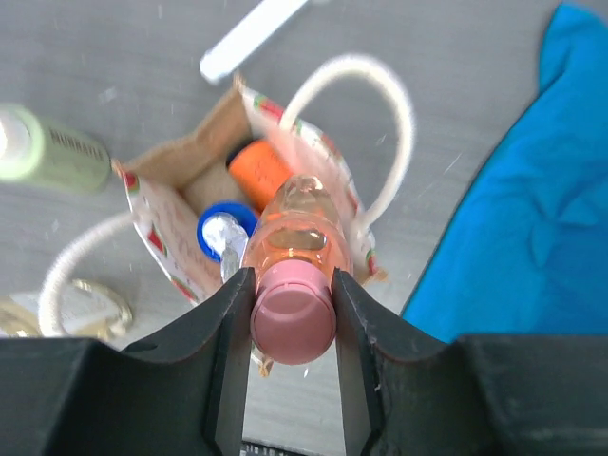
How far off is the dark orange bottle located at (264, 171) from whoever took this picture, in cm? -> 40.3 centimetres
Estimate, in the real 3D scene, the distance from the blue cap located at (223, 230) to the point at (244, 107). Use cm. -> 12.7 centimetres
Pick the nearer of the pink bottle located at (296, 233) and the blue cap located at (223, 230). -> the pink bottle
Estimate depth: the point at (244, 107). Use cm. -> 33.8 centimetres
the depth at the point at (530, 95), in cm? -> 45.4 centimetres
